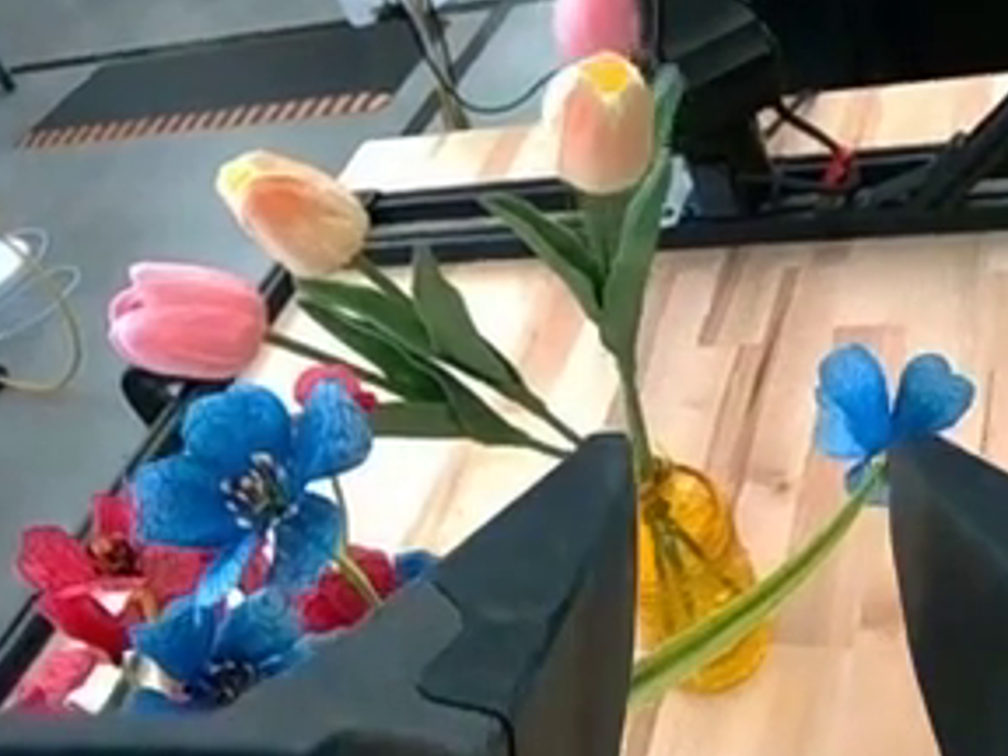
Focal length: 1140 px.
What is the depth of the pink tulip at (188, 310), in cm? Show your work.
Real size: about 3.5 cm
Edge pixels: (179, 377), (195, 266)
Apparent size = sqrt((195 - 179)^2 + (377 - 266)^2) = 112 px
Depth = focal length * real size / apparent size = 1140 * 3.5 / 112 = 35.6 cm
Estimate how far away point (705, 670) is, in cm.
53.0
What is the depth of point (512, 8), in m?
3.439
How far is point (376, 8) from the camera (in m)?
3.704
